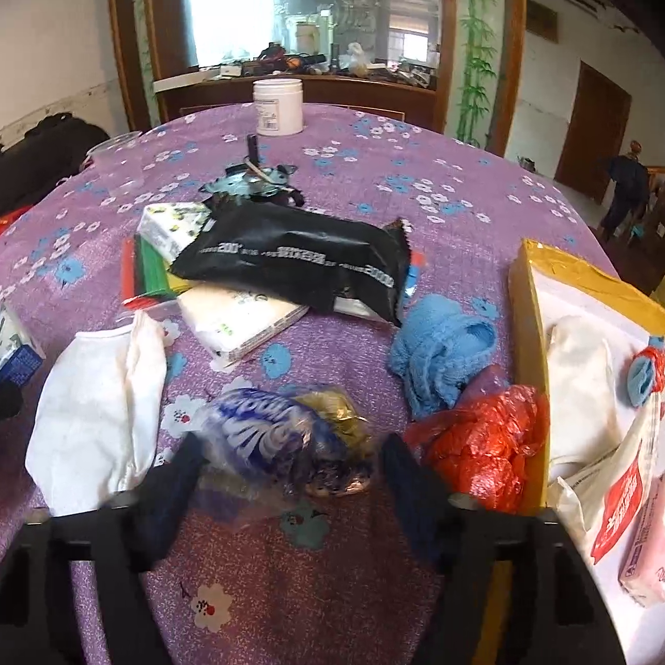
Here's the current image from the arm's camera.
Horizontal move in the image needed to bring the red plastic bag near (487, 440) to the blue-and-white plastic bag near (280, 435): left.
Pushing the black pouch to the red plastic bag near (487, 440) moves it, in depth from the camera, closer
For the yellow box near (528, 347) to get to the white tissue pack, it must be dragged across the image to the left.
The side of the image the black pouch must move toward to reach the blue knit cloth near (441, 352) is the right.
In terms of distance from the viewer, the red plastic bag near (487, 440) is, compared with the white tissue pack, closer.
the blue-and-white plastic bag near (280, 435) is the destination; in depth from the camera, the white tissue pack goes closer
